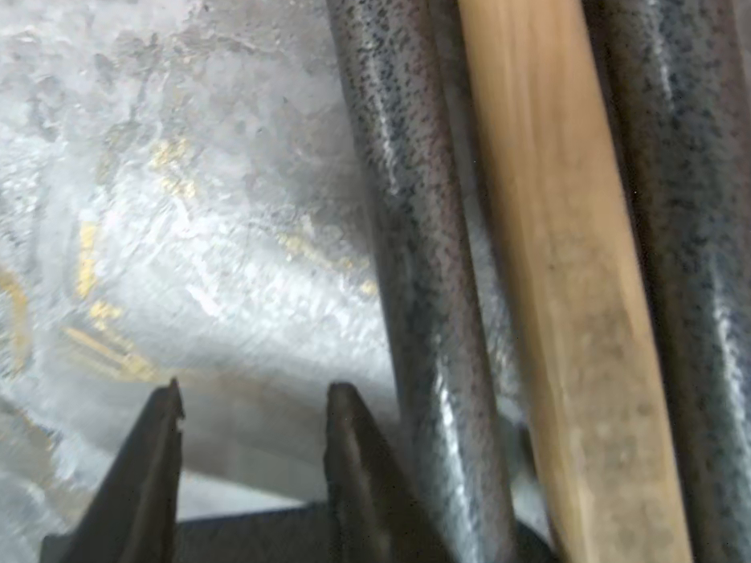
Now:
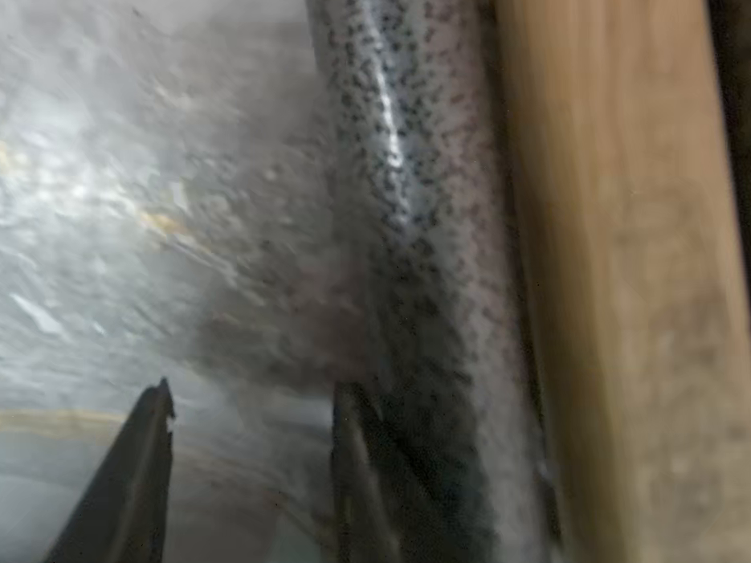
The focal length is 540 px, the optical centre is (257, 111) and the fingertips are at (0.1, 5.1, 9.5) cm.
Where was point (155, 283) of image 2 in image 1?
[286, 284]
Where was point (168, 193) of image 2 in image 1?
[299, 221]
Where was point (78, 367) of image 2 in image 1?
[229, 341]
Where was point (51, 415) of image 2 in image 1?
[207, 375]
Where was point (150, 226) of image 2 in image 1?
[285, 244]
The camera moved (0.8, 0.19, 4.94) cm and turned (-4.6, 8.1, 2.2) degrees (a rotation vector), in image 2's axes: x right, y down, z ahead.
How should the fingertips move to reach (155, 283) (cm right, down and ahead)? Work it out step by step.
In image 1: (286, 284)
Lens distortion: small
Without the rotation = (286, 284) rotated by (4.6, -8.1, -2.2) degrees = (215, 238)
Shift in x = 215 - 155 = 60 px
Pixels from centre = 215 - 257 = -42 px
Depth = (focal length * move right - pixels from centre * move ahead) / shift = (540 * 0.8 - (-42) * 4.94) / 60 = (432 - (-207.48)) / 60 = 639.48 / 60 = 10.7 cm
Right of the camera ~ -2.0 cm
Down from the camera ~ 3.2 cm
Offset = (right, down, depth) - fingertips = (-2.0, 3.2, 10.7) - (0.1, 5.1, 9.5) = (-2.1, -1.9, 1.2) cm
Between the fingers? no
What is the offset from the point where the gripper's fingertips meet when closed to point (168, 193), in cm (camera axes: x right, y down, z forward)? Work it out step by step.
In image 1: (299, 221)
Lens distortion: small
Without the rotation = (299, 221) rotated by (4.6, -8.1, -2.2) degrees = (226, 176)
Shift in x = 226 - 168 = 58 px
Pixels from centre = 226 - 257 = -31 px
Depth = (focal length * move right - pixels from centre * move ahead) / shift = (540 * 0.8 - (-31) * 4.94) / 58 = (432 - (-153.14)) / 58 = 585.14 / 58 = 10.1 cm
Right of the camera = (x - centre x) * depth / focal length = (168 - 257) * 10.1 / 540 = -1.7 cm
Down from the camera = (y - centre y) * depth / focal length = (193 - 111) * 10.1 / 540 = 1.5 cm
Offset = (right, down, depth) - fingertips = (-1.7, 1.5, 10.1) - (0.1, 5.1, 9.5) = (-1.8, -3.6, 0.6) cm
Between the fingers? no
